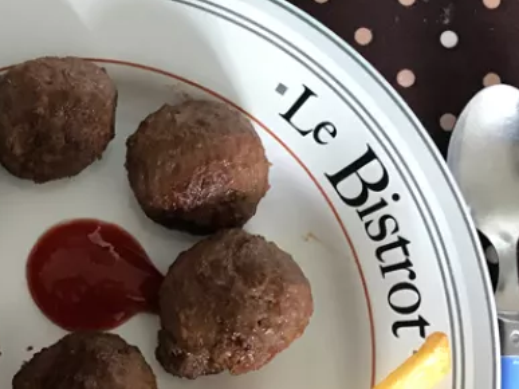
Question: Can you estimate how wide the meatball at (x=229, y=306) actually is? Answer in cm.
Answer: 3.8

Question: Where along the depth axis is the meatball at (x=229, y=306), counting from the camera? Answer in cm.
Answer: 35.0

